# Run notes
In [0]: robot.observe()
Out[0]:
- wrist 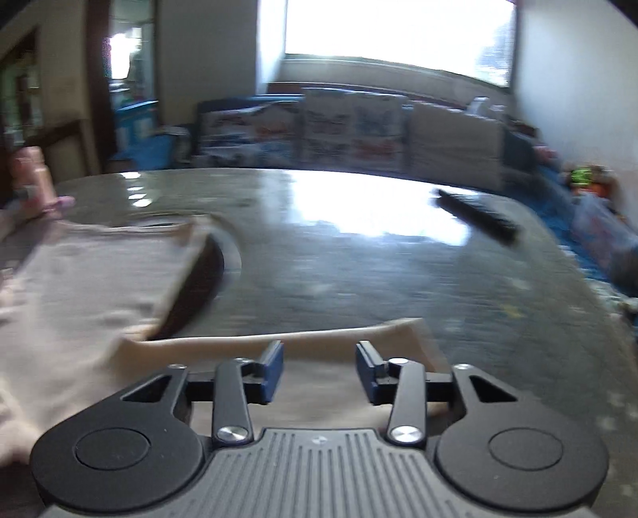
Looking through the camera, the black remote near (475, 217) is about 404 millimeters away.
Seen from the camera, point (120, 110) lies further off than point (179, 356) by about 2062 millimeters.
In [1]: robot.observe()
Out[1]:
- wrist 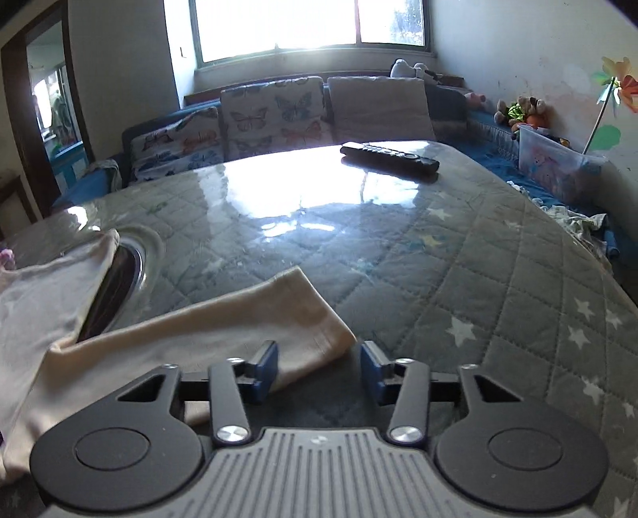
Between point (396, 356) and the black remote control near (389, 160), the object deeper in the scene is the black remote control near (389, 160).
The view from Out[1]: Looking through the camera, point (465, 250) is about 250 millimeters away.
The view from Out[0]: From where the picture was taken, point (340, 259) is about 311 millimeters away.
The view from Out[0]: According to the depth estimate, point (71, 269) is 277 millimeters from the camera.
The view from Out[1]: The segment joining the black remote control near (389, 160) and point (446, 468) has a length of 433 millimeters.
